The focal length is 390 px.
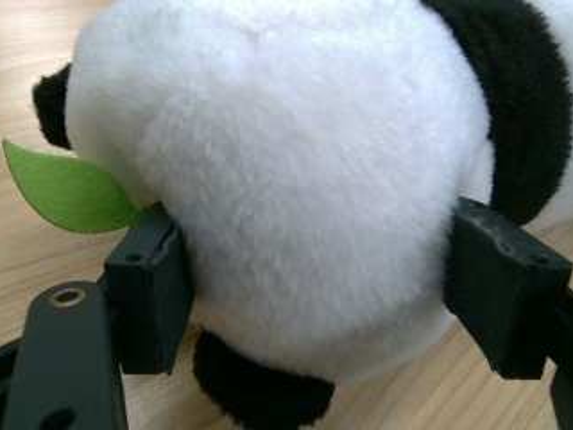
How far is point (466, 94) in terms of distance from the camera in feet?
0.352

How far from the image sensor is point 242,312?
100 mm

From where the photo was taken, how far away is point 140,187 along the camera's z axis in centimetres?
10.5

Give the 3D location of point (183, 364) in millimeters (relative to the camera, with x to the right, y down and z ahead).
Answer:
(-37, 53, 137)

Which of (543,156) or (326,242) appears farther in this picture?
(543,156)

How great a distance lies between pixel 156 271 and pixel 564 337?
72 mm

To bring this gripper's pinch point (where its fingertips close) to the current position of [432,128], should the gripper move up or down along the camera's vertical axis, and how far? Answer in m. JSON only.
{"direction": "up", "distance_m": 0.024}

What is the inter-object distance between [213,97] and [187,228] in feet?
0.107

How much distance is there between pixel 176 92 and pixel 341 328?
7.2 cm

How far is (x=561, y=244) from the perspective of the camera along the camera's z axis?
0.230m

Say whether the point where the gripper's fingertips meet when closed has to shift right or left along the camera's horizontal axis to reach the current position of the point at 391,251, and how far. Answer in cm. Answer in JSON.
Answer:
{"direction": "right", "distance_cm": 1.9}

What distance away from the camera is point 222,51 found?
97mm

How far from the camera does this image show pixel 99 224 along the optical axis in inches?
4.36

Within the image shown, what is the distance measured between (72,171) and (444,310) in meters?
0.110

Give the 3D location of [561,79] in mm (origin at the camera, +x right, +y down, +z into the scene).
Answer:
(85, -42, 121)

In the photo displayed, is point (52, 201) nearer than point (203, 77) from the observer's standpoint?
No

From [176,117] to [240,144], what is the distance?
0.019 meters

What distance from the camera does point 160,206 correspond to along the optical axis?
0.300ft

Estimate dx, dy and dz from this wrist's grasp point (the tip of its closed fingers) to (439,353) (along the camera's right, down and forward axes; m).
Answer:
(0.058, 0.056, 0.053)

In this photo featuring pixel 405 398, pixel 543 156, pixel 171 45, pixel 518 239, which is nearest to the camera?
pixel 518 239

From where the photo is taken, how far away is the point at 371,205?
93mm

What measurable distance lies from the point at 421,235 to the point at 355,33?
0.054 meters

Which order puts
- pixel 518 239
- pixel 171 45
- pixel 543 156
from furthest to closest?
pixel 543 156 > pixel 171 45 > pixel 518 239

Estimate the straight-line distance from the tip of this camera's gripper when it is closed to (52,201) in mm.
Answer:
78

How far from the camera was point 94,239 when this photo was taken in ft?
0.523

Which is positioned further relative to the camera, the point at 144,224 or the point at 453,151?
the point at 453,151

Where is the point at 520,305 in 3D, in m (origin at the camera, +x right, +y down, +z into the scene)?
(0.042, 0.016, 0.071)
